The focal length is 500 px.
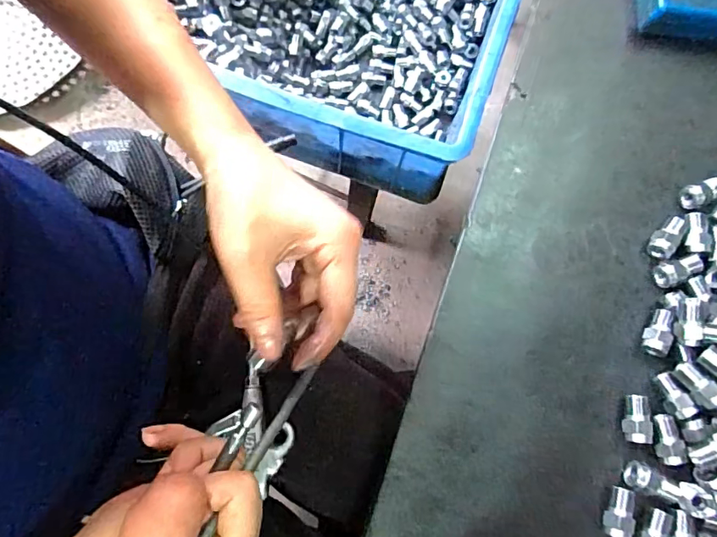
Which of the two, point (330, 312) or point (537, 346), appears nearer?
point (330, 312)

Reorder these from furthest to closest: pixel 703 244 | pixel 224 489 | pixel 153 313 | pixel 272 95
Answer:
pixel 272 95 → pixel 153 313 → pixel 703 244 → pixel 224 489

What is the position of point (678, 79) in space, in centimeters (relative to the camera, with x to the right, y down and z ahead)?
(24.8, -14.7, 38.5)

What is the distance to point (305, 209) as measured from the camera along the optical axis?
249 millimetres

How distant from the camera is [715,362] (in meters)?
0.300

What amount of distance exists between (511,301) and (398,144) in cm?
18.9

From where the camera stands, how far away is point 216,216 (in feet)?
0.783

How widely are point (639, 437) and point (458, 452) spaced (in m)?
0.110

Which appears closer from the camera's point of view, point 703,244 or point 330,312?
point 330,312

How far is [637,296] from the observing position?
1.121 feet

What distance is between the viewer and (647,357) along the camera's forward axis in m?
0.329

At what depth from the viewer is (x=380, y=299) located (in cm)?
91.9

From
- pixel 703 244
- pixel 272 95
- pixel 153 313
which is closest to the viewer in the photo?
pixel 703 244

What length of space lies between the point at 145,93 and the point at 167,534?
226 millimetres

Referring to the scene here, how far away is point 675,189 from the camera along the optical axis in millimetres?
357

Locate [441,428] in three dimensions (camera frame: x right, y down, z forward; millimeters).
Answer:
(53, 101, 314)

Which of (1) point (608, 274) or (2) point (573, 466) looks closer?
(2) point (573, 466)

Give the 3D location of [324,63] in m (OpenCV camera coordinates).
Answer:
(-0.041, -0.245, 0.595)

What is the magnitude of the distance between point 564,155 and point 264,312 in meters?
0.255

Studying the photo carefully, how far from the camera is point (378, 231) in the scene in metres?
0.962

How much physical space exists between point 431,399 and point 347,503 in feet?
0.405

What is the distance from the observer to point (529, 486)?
0.309 metres

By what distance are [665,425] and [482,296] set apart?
0.447 ft
